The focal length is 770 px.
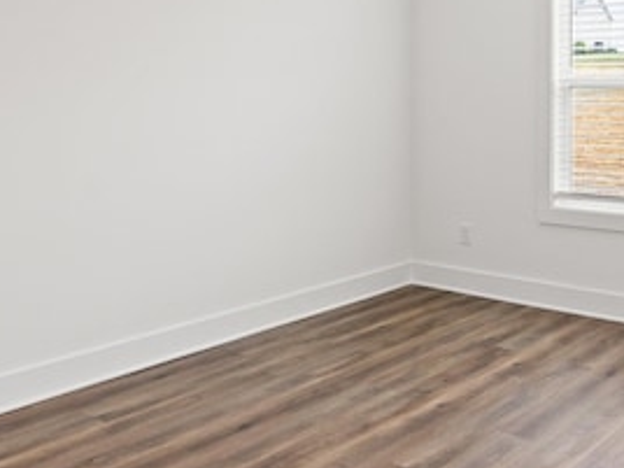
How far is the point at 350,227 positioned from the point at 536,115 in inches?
52.8

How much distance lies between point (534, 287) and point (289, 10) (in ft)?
7.16

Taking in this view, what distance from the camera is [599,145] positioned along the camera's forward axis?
431 centimetres

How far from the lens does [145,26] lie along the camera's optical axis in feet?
12.4

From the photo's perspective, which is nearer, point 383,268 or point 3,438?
point 3,438

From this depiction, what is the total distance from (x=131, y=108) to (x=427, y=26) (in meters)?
2.09

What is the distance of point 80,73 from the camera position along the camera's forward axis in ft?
11.9

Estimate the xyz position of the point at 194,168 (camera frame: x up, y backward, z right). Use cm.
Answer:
(34, -408, -56)

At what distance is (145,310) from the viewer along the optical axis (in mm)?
3997

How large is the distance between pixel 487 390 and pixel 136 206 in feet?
6.01

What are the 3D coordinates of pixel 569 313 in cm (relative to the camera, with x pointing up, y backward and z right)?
(-47, -441, 149)

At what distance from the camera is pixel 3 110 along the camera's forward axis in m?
3.42

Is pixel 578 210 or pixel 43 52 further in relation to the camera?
pixel 578 210

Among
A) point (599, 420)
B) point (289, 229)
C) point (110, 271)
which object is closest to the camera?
point (599, 420)

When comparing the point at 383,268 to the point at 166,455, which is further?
the point at 383,268

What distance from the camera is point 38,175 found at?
356 centimetres

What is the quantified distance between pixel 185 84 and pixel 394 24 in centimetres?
162

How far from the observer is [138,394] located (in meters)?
3.65

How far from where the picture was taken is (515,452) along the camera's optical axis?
2797mm

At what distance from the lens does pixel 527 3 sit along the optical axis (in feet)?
14.5

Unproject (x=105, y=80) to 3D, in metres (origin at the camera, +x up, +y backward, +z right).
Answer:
(0.70, -3.70, -0.90)

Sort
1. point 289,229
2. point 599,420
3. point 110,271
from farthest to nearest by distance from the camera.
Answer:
point 289,229 > point 110,271 > point 599,420

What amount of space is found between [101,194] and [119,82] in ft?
1.68
